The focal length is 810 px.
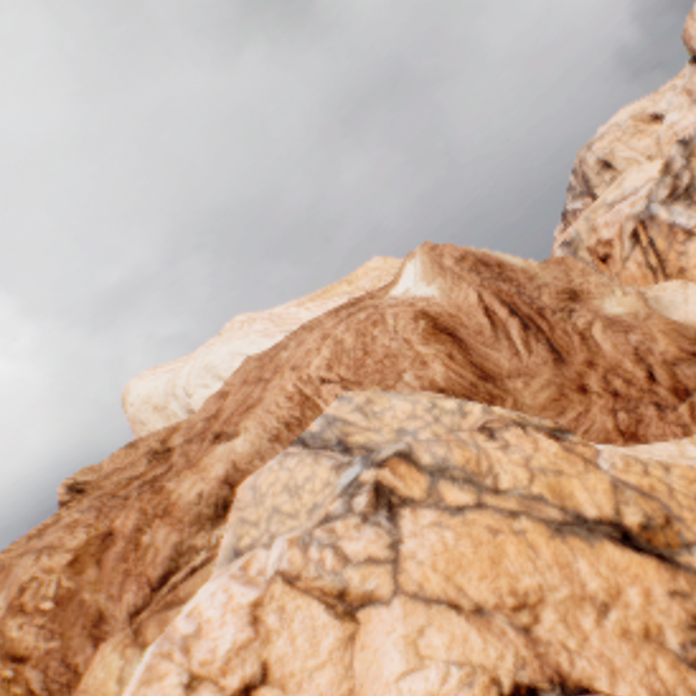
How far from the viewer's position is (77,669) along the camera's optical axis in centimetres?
1626

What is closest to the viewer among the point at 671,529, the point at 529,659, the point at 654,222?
the point at 529,659

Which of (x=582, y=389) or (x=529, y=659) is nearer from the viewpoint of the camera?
(x=529, y=659)

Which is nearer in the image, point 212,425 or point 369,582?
point 369,582

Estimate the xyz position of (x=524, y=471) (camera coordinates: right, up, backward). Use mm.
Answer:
(2700, -1879, -11954)

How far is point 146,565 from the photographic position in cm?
1657

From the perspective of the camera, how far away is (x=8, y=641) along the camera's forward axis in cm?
1670

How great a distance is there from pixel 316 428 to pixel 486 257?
9315 mm

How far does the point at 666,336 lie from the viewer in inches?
815

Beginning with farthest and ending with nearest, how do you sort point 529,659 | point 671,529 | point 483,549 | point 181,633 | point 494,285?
point 494,285 → point 671,529 → point 483,549 → point 181,633 → point 529,659

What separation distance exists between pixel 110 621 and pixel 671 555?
433 inches

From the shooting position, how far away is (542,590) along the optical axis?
33.4 ft

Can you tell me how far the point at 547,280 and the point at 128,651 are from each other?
14290mm

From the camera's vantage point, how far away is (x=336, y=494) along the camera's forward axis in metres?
11.7

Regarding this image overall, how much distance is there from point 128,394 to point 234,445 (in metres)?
21.9

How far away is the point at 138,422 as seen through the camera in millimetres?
37350

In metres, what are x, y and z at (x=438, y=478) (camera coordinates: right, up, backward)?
(1.34, -1.90, -11.58)

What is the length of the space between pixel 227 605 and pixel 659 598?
5.72 m

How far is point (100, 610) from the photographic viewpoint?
16854 mm

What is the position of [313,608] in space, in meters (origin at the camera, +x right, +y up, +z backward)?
(-0.36, -3.21, -10.08)

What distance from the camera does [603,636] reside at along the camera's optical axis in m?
9.79

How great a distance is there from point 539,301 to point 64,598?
12.3 metres

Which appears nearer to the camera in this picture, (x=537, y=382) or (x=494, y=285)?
(x=537, y=382)
